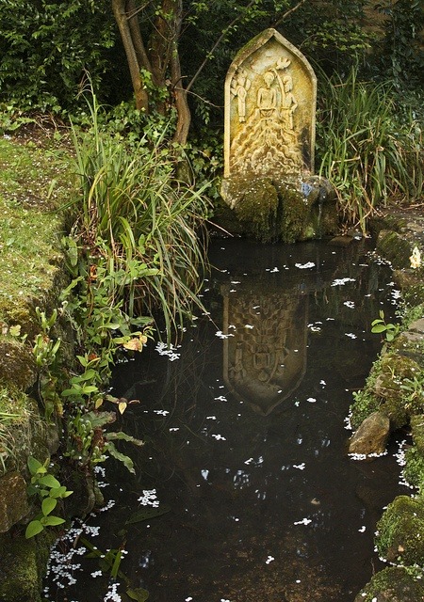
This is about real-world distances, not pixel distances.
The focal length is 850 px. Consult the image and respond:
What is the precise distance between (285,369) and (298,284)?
1.60 meters

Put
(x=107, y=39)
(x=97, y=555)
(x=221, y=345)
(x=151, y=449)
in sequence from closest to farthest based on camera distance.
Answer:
(x=97, y=555)
(x=151, y=449)
(x=221, y=345)
(x=107, y=39)

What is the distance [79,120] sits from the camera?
7.26m

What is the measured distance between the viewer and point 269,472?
156 inches

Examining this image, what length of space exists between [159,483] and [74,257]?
1501mm

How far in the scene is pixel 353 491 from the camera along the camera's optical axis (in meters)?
3.84

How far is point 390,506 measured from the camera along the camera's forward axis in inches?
137

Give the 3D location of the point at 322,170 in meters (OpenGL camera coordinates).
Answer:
(1.03, 1.21, -7.89)

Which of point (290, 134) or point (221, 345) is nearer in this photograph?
point (221, 345)

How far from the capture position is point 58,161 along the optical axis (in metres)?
6.27

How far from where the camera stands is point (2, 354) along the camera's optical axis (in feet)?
10.4

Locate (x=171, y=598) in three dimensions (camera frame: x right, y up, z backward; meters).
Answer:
(-0.15, -1.11, -3.16)

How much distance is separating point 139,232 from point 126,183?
330mm

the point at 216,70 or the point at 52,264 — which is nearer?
the point at 52,264

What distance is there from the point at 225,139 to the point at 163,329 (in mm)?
2659

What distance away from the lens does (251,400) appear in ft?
15.3

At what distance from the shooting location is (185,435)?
14.1 ft

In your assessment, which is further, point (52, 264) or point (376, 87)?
point (376, 87)

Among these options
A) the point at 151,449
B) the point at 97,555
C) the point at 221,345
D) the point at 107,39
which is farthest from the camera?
the point at 107,39

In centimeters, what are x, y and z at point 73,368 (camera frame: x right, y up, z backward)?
(-68, -33, -413)

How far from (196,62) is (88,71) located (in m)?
1.10

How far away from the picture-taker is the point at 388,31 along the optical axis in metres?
9.87

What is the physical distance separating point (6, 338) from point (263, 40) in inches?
195
